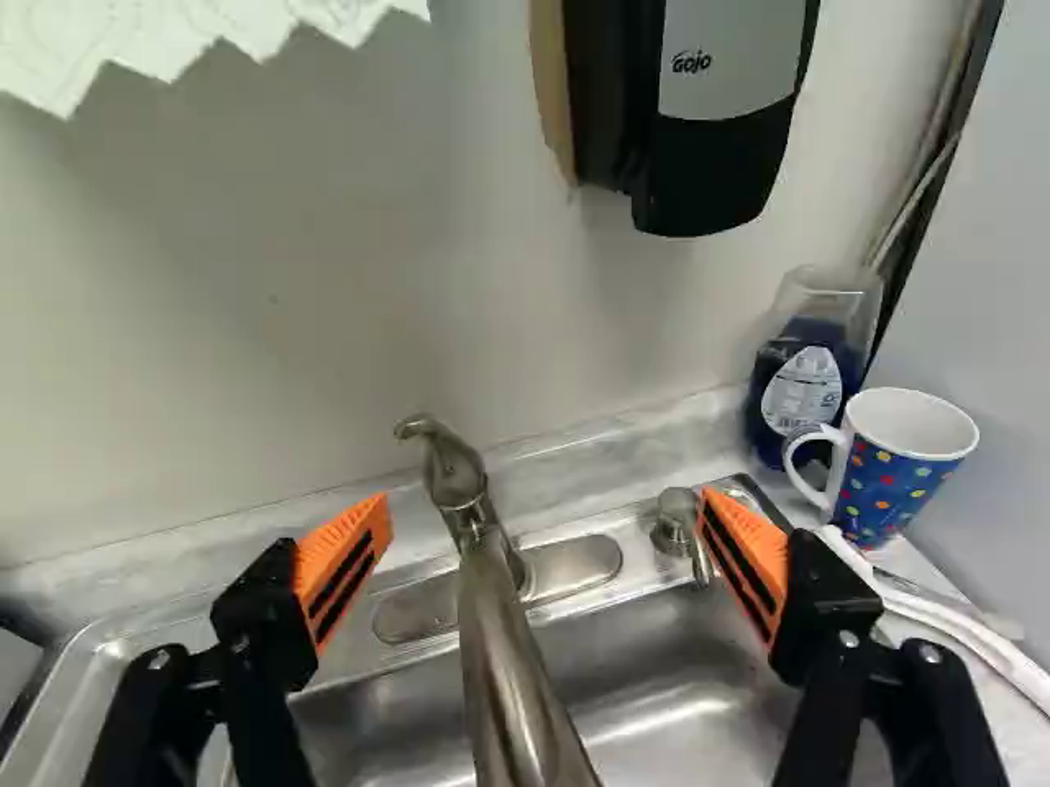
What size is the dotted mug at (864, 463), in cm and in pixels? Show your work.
Real span ≈ 13.7 cm
Opposite edges: (820, 508), (933, 396)
Apparent span = √((933 − 820)² + (508 − 396)²) = 159 px
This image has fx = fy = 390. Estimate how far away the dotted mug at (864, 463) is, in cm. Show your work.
Distance from the camera = focal length × real span ÷ apparent span = 390 × 13.7 ÷ 159 = 33.6 cm
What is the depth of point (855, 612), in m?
0.11
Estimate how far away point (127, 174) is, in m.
0.23
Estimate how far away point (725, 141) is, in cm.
21.2
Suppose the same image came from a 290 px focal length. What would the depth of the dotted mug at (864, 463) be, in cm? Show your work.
Distance from the camera = focal length × real span ÷ apparent span = 290 × 13.7 ÷ 159 = 25.0 cm
